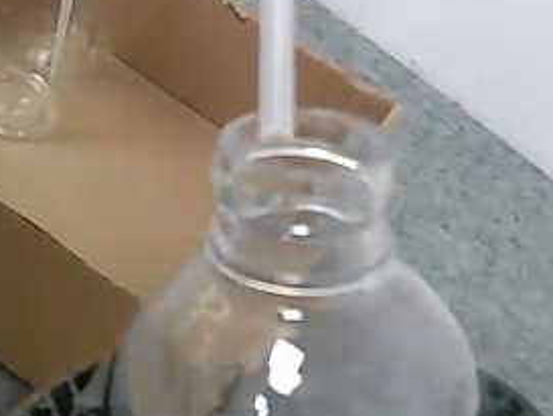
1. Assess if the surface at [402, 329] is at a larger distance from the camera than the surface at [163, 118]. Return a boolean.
false
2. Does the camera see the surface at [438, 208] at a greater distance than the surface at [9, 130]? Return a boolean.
true
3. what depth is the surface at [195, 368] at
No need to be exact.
Maybe 0.11 m.
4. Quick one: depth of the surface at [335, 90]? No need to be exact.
0.33 m, roughly.
